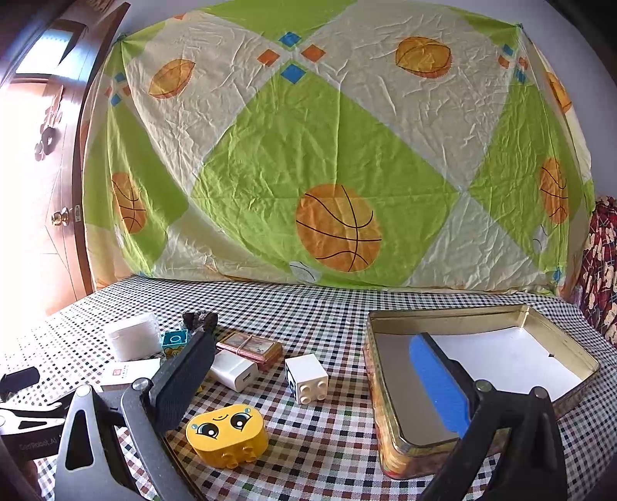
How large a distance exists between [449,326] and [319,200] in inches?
11.64

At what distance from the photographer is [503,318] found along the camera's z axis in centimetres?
27.4

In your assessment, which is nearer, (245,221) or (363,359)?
(363,359)

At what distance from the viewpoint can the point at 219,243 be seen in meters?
0.481

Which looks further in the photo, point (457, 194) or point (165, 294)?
point (165, 294)

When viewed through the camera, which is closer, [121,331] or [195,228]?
[121,331]

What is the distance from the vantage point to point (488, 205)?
1.195 feet

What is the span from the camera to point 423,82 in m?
0.319

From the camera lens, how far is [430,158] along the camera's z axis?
36.1 centimetres

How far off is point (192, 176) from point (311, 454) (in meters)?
0.504

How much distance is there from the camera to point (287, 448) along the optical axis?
0.151 m

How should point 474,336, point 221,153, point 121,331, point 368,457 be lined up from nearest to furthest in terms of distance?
point 368,457, point 121,331, point 474,336, point 221,153

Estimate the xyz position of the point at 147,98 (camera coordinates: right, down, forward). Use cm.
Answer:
(-40.0, -41.0, 36.6)

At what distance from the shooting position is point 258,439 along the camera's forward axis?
13.7cm

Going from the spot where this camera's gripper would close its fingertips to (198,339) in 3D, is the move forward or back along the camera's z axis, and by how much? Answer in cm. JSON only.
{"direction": "back", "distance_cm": 3.7}

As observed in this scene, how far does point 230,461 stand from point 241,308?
29.3 cm

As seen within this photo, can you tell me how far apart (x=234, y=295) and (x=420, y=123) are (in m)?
0.487

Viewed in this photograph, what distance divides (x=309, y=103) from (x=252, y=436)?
47.5cm

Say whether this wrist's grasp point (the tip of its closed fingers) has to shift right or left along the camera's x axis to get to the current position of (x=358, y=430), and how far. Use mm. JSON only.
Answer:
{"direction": "right", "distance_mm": 40}

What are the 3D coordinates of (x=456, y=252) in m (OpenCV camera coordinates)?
(0.285, -0.025, 0.401)

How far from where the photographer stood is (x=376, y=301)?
0.432 metres

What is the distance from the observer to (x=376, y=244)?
418 millimetres

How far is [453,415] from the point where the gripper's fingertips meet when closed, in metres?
0.086

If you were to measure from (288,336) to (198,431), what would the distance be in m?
0.202

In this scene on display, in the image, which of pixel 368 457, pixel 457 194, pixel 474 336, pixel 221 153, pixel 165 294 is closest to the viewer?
pixel 368 457

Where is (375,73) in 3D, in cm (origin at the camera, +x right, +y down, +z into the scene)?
(12.2, -36.5, 32.7)

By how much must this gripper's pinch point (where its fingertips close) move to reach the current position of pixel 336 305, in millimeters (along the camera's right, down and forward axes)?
(44, 34, 280)
